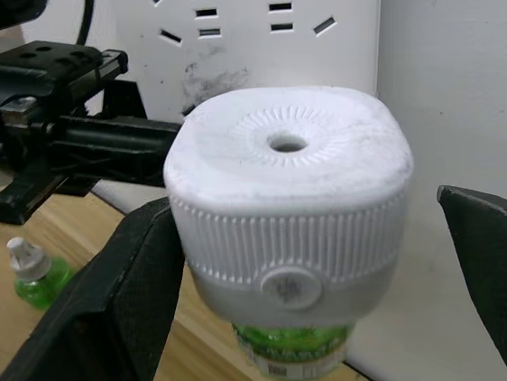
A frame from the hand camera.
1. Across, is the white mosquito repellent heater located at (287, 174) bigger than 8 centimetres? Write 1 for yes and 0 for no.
0
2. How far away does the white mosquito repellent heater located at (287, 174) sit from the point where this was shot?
71 millimetres
